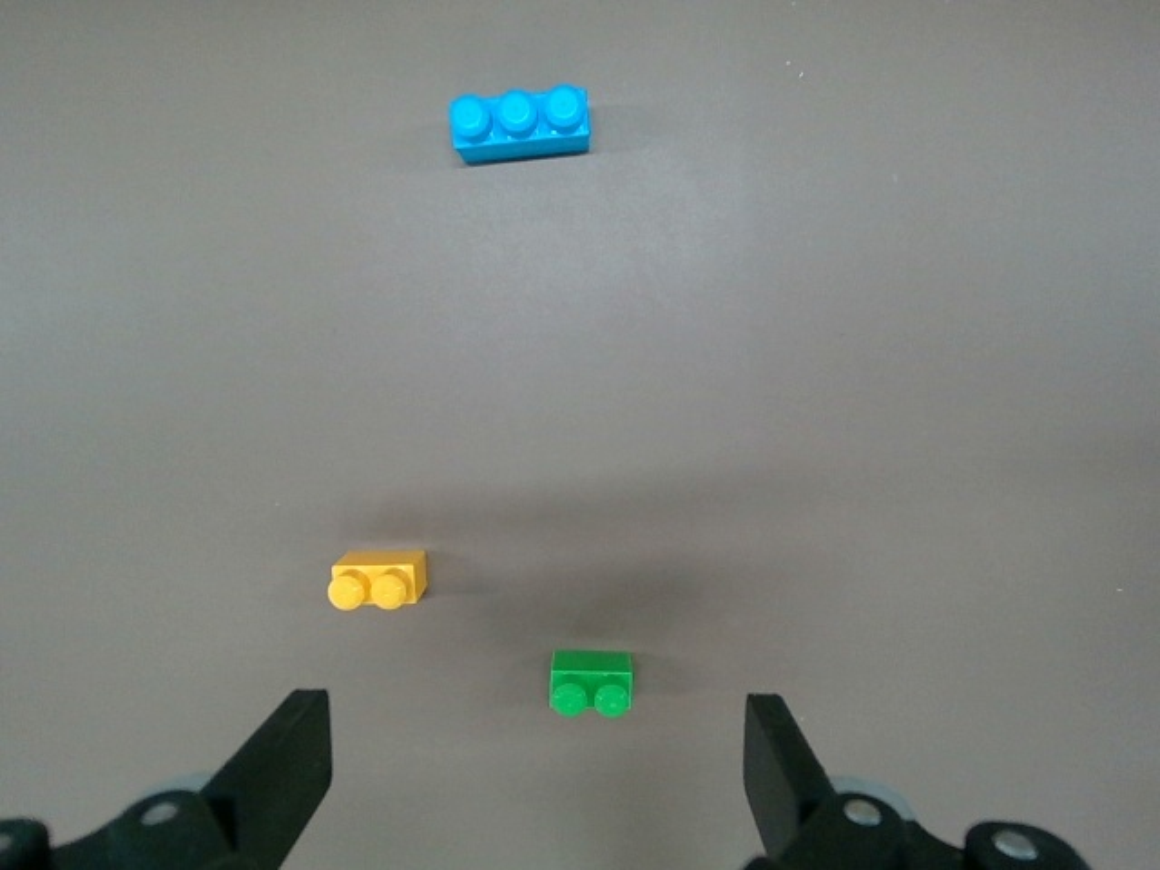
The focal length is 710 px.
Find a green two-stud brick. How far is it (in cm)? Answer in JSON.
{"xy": [589, 678], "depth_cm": 53.3}
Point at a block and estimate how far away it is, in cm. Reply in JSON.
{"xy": [521, 125], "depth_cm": 46.9}
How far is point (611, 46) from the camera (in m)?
0.507
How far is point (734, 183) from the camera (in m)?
0.521
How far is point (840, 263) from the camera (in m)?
0.529
